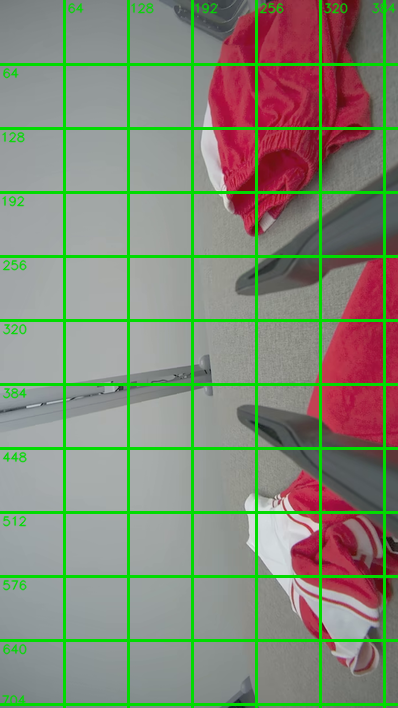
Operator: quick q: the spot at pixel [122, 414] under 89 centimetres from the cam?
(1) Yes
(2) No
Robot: 1
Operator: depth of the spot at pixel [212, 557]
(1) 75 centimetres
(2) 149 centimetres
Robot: 1
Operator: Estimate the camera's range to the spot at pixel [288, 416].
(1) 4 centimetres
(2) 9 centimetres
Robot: 2
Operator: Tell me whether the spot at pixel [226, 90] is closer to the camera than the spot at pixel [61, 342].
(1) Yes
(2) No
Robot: 1
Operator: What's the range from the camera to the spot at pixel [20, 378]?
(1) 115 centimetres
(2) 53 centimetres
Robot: 2
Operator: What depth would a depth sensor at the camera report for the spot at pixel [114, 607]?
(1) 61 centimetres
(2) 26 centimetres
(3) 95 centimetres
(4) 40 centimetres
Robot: 1
